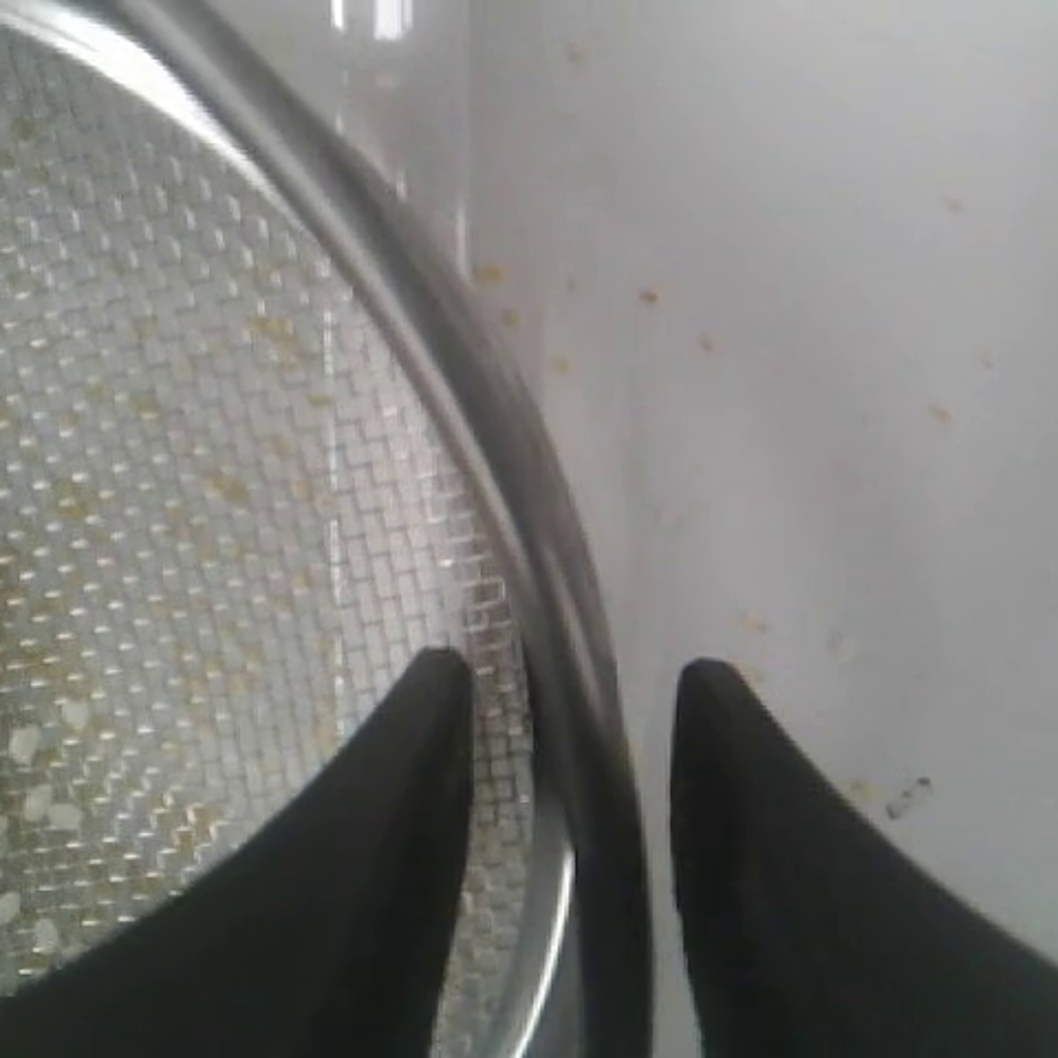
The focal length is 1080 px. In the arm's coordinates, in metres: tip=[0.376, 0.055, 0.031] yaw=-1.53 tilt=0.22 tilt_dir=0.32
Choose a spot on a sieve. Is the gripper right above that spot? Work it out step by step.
Sieve: pixel (217, 457)
Where the gripper would land: (582, 701)
Gap right in the picture ≈ -0.047 m
Gap up in the picture ≈ 0.031 m
Picture right, in the arm's axes = (cos(yaw), sin(yaw)) = (cos(-1.53), sin(-1.53)) = (0.041, -0.999)
Picture up, in the arm's axes = (-sin(yaw), cos(yaw)) = (0.999, 0.041)
Move = gap right × picture right + gap up × picture up = -0.047 × (0.041, -0.999) + 0.031 × (0.999, 0.041) = (0.029, 0.048) m
New position = tip + move = (0.376, 0.055) + (0.029, 0.048) = (0.405, 0.103) m
Length of the move = √(0.029² + 0.048²) = 0.056 m
Lined up (within 0.02 m)? 0.056 ≥ 0.02, so no
